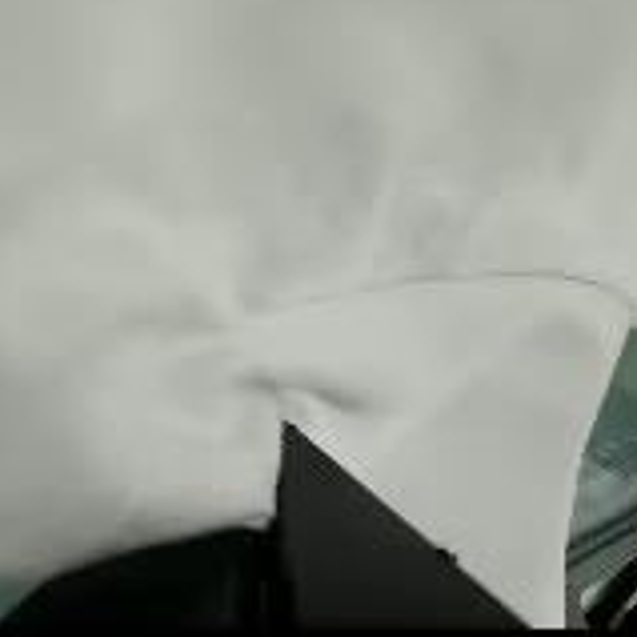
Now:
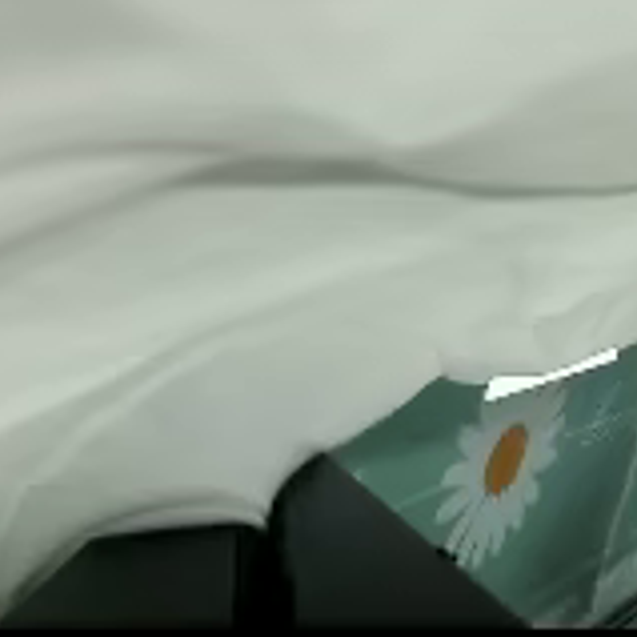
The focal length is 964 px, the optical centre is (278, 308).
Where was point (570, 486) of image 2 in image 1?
out of view
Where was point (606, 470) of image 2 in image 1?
out of view
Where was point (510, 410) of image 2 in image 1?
out of view
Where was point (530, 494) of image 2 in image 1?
out of view
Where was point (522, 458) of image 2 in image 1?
out of view
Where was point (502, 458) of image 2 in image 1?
out of view
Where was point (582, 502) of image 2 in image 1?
out of view
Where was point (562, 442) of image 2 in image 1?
out of view
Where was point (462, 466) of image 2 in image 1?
out of view
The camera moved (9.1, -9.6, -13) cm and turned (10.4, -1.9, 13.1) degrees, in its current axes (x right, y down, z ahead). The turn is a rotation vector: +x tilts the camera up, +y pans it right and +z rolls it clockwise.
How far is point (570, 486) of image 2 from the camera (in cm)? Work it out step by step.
Same point in image 1: out of view, so can't triangulate
Depth ≈ 56.2 cm
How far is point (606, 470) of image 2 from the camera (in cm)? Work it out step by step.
Same point in image 1: out of view, so can't triangulate
Depth ≈ 59.5 cm
